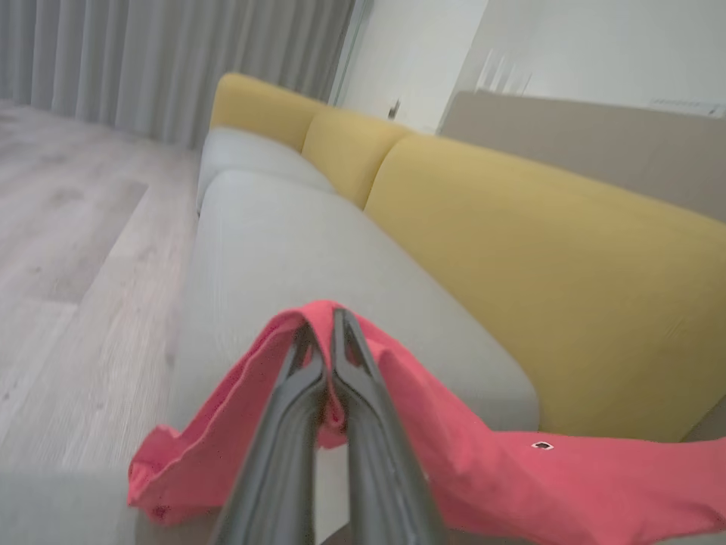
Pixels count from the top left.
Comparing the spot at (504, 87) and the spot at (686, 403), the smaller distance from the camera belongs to the spot at (686, 403).
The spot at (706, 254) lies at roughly 0.56 meters from the camera.
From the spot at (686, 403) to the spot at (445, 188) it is 0.71 meters.
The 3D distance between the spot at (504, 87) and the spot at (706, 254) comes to 1.34 meters.
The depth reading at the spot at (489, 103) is 1.47 meters.
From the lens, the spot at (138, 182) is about 1.86 meters away.
